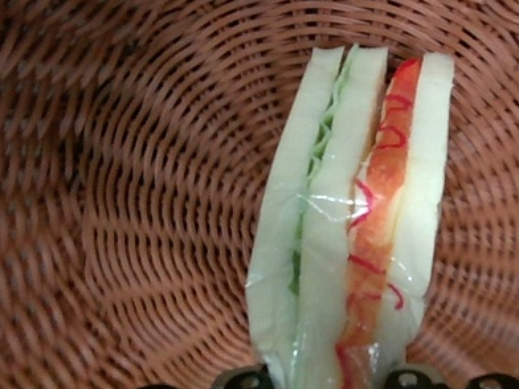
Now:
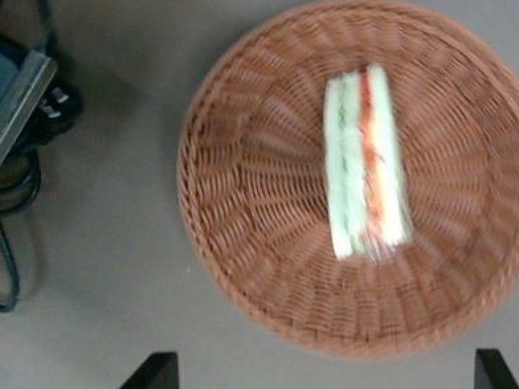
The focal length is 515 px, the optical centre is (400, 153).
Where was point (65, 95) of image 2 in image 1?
out of view
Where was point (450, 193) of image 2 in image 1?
[491, 319]
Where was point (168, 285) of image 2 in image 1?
out of view
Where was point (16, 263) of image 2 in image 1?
out of view
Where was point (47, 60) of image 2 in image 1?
out of view
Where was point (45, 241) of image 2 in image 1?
out of view
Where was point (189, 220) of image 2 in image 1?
out of view
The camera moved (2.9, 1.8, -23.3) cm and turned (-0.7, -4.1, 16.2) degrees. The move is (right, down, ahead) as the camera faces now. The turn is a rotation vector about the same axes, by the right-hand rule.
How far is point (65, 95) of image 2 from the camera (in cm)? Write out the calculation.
In image 1: out of view, so can't triangulate
Depth ~ 42.0 cm
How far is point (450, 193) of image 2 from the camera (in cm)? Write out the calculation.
In image 1: (491, 319)
Lens distortion: small
Without the rotation = (491, 319) rotated by (0.7, 4.1, -16.2) degrees = (571, 278)
Disparity in x = 571 - 450 = 121 px
Pixels from centre = 571 - 400 = 171 px
Depth = (focal length * move right - pixels from centre * move ahead) / disparity = (515 * 2.9 - 171 * (-23.3)) / 121 = (1493.5 - (-3984.3)) / 121 = 5477.8 / 121 = 45.3 cm
